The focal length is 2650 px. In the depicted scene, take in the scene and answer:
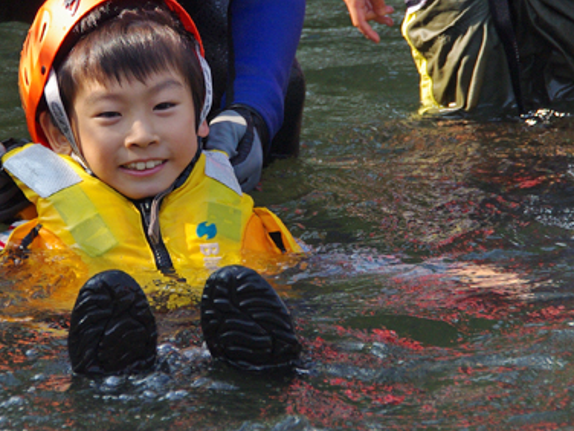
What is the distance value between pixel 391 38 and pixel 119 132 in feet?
16.0

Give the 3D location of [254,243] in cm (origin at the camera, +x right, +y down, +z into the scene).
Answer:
(-8, 7, 679)

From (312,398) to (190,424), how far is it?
0.30 metres

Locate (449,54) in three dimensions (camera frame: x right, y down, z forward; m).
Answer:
(0.54, -0.54, 8.86)

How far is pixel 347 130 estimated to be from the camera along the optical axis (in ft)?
30.7

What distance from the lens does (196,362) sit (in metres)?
5.72

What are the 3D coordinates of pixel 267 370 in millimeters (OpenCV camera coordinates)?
(-40, 326, 5602)

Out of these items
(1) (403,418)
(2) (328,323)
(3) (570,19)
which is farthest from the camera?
(3) (570,19)

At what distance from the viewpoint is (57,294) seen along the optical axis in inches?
256

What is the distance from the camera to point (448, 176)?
325 inches

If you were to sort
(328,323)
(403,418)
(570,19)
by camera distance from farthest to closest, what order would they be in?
1. (570,19)
2. (328,323)
3. (403,418)

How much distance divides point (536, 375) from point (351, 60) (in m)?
5.55

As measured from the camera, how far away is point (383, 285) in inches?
258

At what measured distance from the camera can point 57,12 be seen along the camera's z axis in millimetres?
6863

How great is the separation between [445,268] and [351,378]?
127 centimetres

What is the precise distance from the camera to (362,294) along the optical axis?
21.2 feet

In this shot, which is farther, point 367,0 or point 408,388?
point 367,0

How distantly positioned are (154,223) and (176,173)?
15cm

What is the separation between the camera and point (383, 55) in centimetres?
1094

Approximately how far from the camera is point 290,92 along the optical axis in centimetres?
821

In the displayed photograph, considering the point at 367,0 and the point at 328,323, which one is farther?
the point at 367,0

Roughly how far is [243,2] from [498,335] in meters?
2.10
